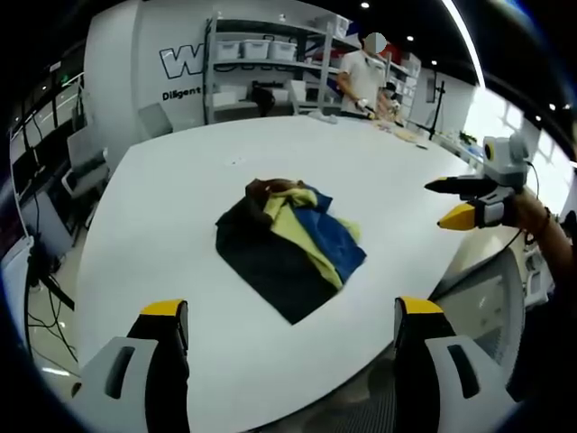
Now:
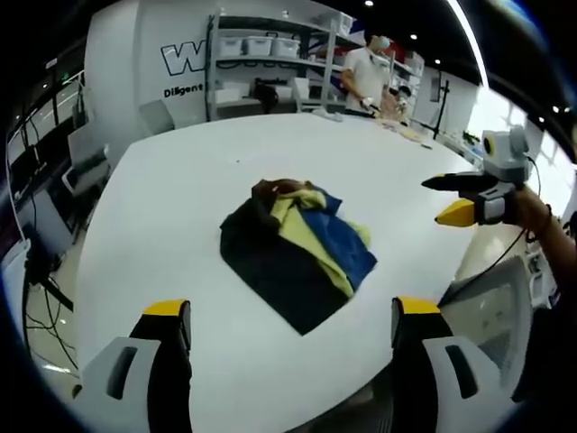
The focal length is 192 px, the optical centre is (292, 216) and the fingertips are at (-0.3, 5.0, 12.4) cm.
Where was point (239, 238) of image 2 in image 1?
[234, 234]
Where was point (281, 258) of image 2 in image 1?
[274, 253]
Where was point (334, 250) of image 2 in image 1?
[324, 244]
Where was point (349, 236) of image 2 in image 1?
[338, 232]
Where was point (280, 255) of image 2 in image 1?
[273, 250]
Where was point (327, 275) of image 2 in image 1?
[317, 268]
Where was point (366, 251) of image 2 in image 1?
[355, 246]
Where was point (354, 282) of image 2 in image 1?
[343, 275]
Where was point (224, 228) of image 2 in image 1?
[220, 225]
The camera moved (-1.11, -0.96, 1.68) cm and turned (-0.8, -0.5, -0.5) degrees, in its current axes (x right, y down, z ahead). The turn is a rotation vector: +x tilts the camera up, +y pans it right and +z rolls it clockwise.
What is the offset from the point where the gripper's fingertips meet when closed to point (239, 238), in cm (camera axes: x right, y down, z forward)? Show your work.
Match in image 1: (234, 234)
Lens distortion: small
Corrected for the turn = (234, 234) rotated by (0.8, 0.5, 0.5) degrees = (236, 231)
Shift in y = 231 − 238 = -7 px, too small to triangulate
Estimated depth ≈ 31.5 cm
Right of the camera ≈ -8.9 cm
Down from the camera ≈ 3.7 cm
Offset = (right, down, depth) − fingertips = (-8.9, 3.7, 31.5) − (-0.3, 5.0, 12.4) = (-8.6, -1.3, 19.1) cm
If I closed now, would that point be between the fingertips? no
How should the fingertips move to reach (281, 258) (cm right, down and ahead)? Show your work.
Match in image 1: (274, 253)
Lens distortion: small
Corrected for the turn = (274, 253) rotated by (0.8, 0.5, 0.5) degrees = (275, 250)
Shift in y = 250 − 258 = -8 px, too small to triangulate
Estimated depth ≈ 29.5 cm
Right of the camera ≈ -1.6 cm
Down from the camera ≈ 6.6 cm
Offset = (right, down, depth) − fingertips = (-1.6, 6.6, 29.5) − (-0.3, 5.0, 12.4) = (-1.3, 1.6, 17.1) cm
If I closed now, would that point be between the fingertips? no
